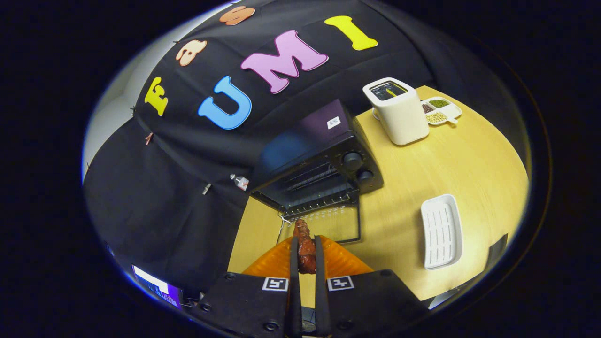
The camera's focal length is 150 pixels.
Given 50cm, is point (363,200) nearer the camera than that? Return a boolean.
true
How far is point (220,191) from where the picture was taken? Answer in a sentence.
The distance from the camera to point (220,191) is 101.3cm.
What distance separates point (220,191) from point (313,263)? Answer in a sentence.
Measured in 3D, the distance from point (220,191) to point (313,263) is 111.5cm.
